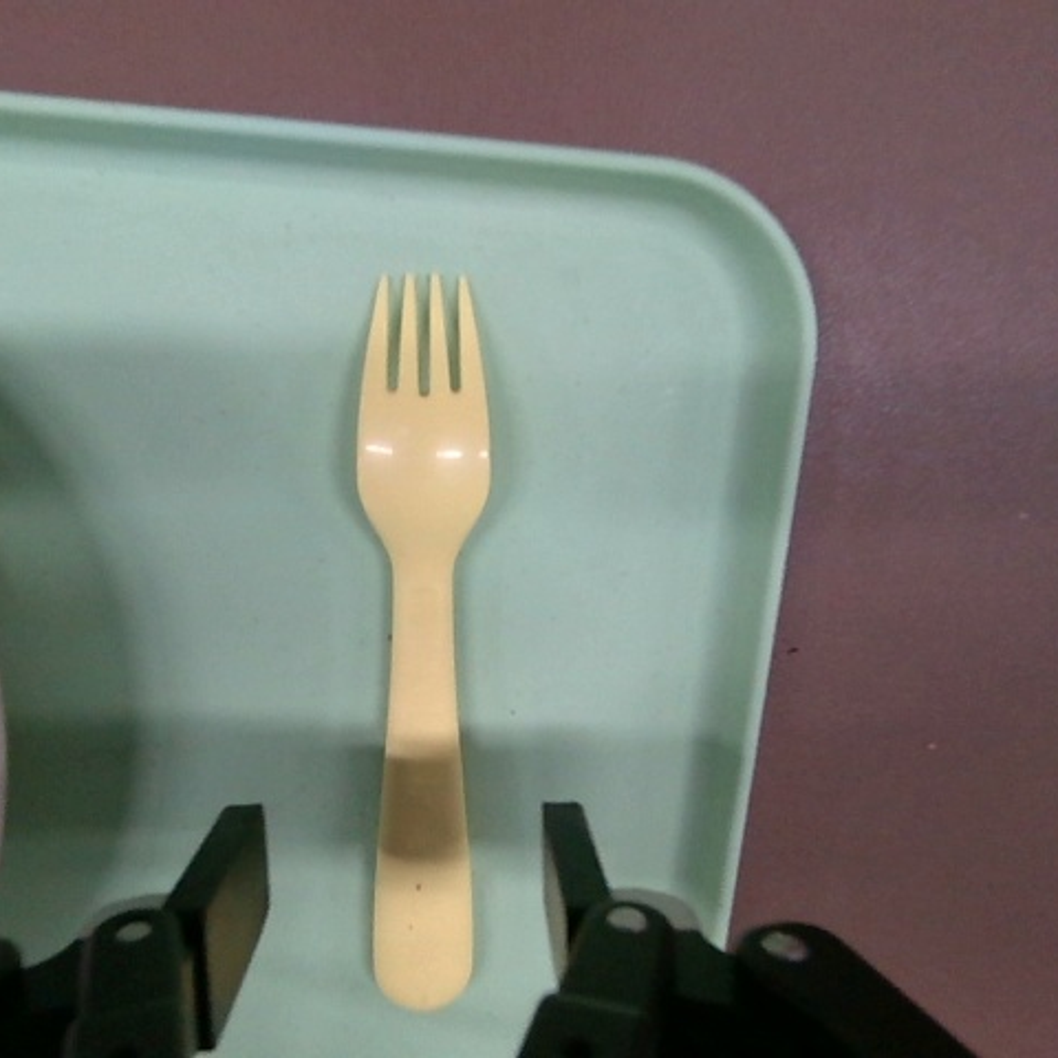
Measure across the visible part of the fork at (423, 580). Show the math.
True size: about 14.1 cm
Edges: (423, 342), (423, 1008)
Size in pixels = 1008 - 342 = 666 px
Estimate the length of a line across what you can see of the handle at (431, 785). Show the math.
True size: about 1.6 cm
Edges: (382, 785), (461, 785)
Size in pixels = 461 - 382 = 79 px
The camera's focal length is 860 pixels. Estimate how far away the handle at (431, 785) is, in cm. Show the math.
Depth = focal length * true size / size in pixels = 860 * 1.6 / 79 = 17.4 cm
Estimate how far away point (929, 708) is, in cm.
19.0
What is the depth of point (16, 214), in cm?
16.1
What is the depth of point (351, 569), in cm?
17.5
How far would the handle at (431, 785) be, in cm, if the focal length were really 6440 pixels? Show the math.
Depth = focal length * true size / size in pixels = 6440 * 1.6 / 79 = 130.4 cm
